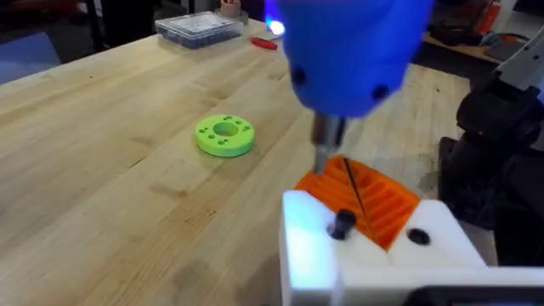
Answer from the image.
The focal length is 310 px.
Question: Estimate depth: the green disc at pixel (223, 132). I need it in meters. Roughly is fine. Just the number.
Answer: 0.48

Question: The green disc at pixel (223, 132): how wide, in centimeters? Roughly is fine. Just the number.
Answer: 9

